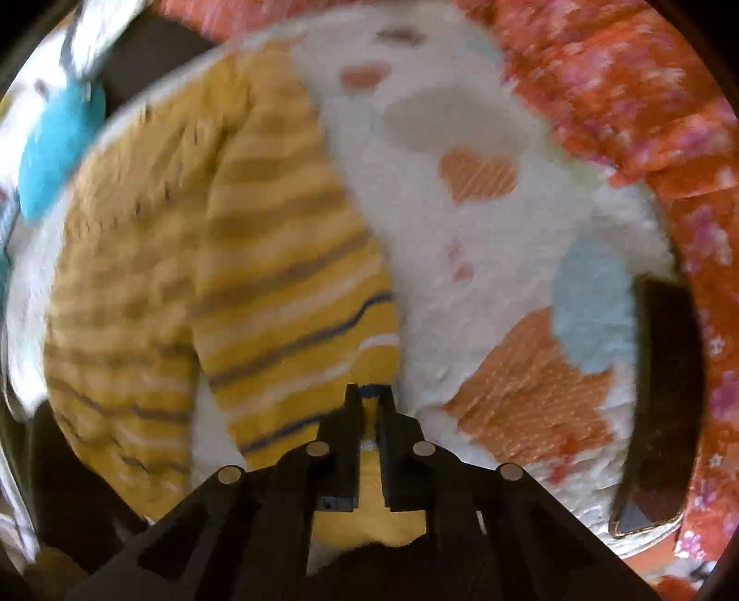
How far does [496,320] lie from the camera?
5.63 inches

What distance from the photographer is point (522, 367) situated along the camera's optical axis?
0.132 m

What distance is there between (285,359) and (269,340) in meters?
0.014

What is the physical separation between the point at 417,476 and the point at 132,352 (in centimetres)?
21.0

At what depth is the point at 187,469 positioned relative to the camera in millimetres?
151

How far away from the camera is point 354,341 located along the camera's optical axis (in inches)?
5.39

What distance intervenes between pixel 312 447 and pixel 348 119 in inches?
9.61

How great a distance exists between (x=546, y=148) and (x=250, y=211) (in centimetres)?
23.1

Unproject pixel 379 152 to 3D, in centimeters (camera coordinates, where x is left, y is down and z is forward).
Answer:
(-1.1, -12.4, 18.8)

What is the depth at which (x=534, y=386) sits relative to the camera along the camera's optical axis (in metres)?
0.127

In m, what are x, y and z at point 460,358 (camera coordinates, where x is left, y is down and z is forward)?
(-0.050, 0.021, 0.142)

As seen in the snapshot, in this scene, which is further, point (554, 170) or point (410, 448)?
point (554, 170)

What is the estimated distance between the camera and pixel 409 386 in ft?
0.471

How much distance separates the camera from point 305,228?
6.23 inches

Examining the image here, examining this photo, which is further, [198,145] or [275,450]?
[198,145]

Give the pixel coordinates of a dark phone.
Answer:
(656, 407)

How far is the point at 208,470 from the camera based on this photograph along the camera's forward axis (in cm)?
15.2

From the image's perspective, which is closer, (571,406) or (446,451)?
(446,451)
